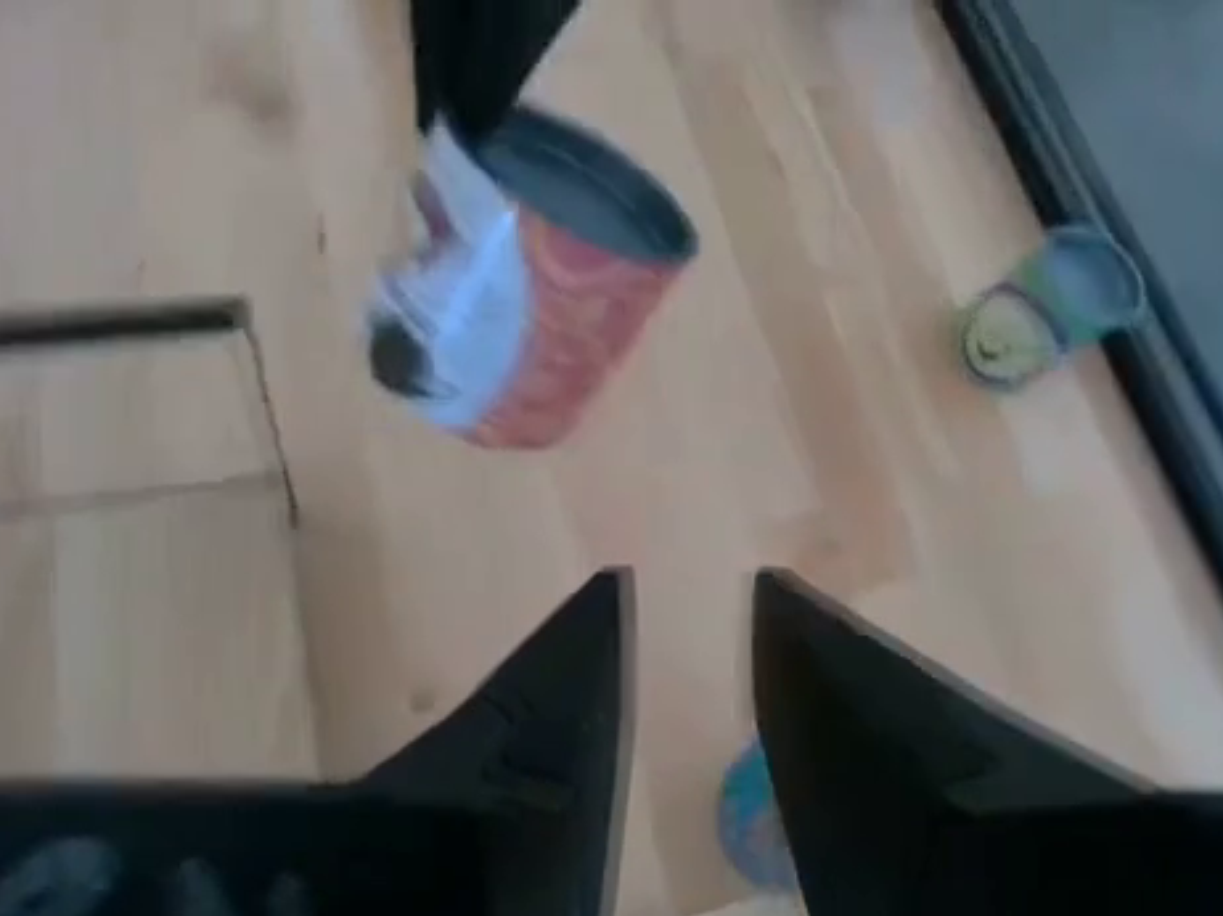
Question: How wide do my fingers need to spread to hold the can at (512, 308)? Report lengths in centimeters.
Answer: 5.4 cm.

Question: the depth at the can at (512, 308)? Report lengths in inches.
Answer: 7.0 in.

